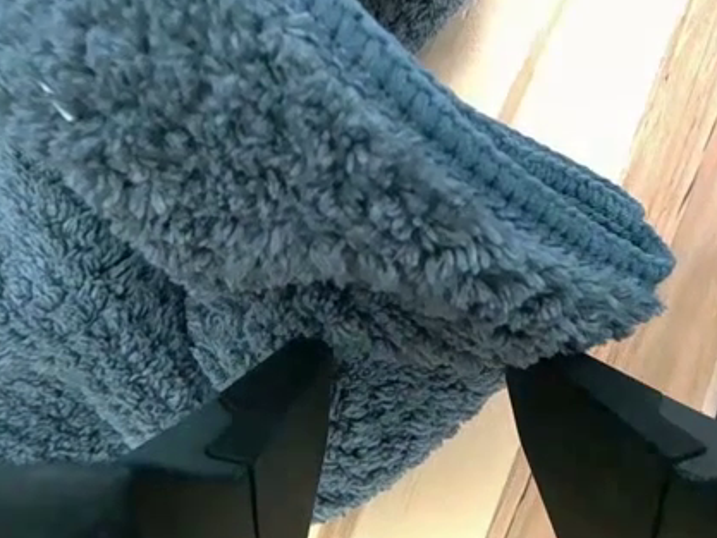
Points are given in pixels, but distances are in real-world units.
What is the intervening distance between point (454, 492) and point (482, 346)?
82 mm

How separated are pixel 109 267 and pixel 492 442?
0.111 metres

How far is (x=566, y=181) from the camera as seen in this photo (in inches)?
3.47

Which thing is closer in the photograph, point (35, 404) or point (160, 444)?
point (160, 444)

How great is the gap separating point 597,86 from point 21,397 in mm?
191

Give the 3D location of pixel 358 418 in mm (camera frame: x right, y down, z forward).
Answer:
(0, 29, 107)

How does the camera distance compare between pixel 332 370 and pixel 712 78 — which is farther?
pixel 712 78

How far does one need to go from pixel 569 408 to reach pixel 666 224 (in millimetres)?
114

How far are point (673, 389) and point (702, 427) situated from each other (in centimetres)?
10.7

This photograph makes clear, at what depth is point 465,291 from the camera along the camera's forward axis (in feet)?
0.274

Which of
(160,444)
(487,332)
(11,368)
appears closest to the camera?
(160,444)

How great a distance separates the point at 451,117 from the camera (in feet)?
0.270

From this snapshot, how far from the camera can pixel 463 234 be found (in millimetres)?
82

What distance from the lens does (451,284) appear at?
0.084 meters

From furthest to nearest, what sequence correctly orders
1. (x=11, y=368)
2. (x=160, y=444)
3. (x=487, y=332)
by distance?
(x=11, y=368) → (x=487, y=332) → (x=160, y=444)

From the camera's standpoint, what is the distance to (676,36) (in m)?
0.180

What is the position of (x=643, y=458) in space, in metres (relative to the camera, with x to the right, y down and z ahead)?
(0.033, 0.022, 0.063)

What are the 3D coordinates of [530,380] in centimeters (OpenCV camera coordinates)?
(2.9, 1.9, 9.3)

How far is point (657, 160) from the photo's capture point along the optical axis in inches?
6.77

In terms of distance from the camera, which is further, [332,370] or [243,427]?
[332,370]

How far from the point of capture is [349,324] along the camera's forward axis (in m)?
0.098

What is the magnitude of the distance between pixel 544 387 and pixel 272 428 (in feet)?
0.148

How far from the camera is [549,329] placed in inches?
3.32
